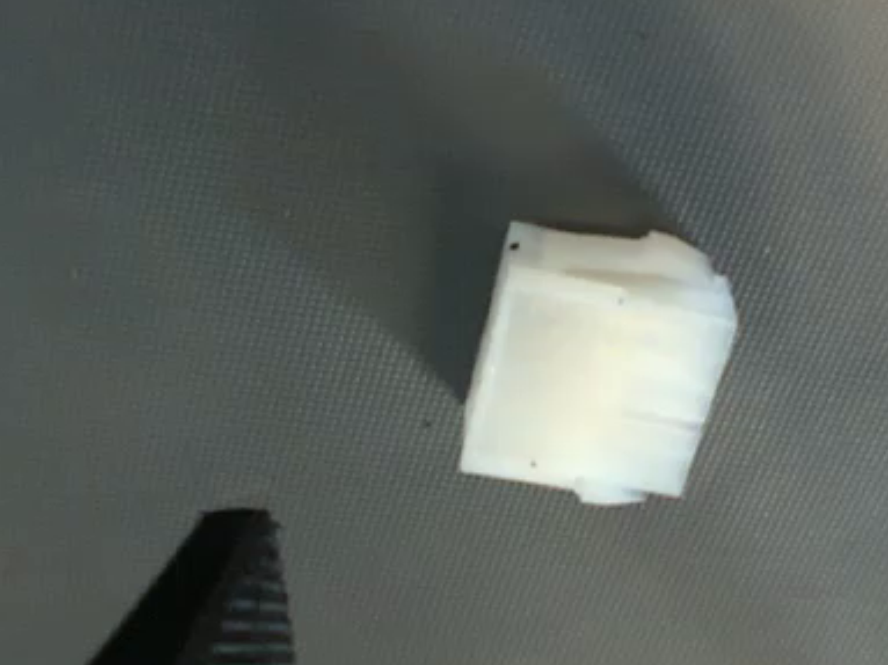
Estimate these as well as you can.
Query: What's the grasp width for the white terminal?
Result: 2.5 cm
